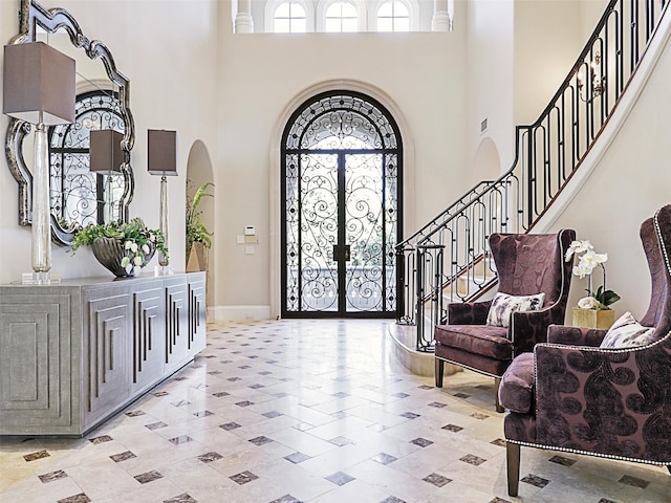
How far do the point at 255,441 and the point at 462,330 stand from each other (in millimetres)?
1700

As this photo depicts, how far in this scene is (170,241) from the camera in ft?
20.3

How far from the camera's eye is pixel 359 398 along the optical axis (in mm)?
3855

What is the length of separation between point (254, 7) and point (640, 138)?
757cm

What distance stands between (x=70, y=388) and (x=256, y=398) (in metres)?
1.34

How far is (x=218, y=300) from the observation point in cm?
835

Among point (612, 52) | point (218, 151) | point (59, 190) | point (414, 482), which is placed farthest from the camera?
point (218, 151)

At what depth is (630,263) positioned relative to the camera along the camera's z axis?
146 inches

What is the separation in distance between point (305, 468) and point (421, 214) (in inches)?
241

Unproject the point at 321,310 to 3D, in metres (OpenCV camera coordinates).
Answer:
(-0.22, 0.93, 8.37)

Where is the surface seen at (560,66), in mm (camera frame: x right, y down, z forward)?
(2711, -2231, 6422)

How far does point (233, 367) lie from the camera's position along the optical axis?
4898 millimetres

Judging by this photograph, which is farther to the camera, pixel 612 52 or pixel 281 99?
pixel 281 99

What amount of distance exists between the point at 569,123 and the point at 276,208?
4281 millimetres

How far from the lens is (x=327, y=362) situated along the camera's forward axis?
5121mm

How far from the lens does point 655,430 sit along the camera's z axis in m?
2.12

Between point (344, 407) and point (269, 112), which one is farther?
point (269, 112)

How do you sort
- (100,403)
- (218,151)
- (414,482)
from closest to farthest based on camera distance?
(414,482), (100,403), (218,151)

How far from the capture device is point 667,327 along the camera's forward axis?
83.7 inches

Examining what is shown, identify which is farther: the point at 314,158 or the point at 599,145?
the point at 314,158

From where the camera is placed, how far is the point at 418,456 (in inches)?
109

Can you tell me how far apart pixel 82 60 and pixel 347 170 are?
4.83 metres

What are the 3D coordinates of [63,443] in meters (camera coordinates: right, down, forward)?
(-1.49, 1.05, 2.91)
